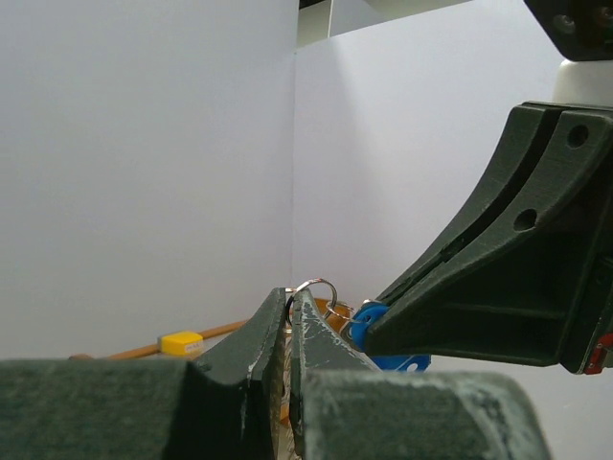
Input: Out of pixel 176,413 and pixel 69,195, which one is the farther away?
Output: That would be pixel 69,195.
Input: Give me the depth of pixel 583,392. Report lengths in mm. No need to be exact.
Output: Roughly 589 millimetres from the viewpoint.
Input: Compute the depth of pixel 148,165 in camera coordinates. Report lengths in mm. No need to be exact.
Output: About 618 millimetres.
Input: From this vantage point, how far off is pixel 73,425 (mm)? No need to be exact.
Output: About 31 millimetres from the camera.
Input: Please compute the straight-line distance between pixel 176,413 and pixel 69,195. Report lengths in mm. No need to be exact.
Output: ~594 millimetres
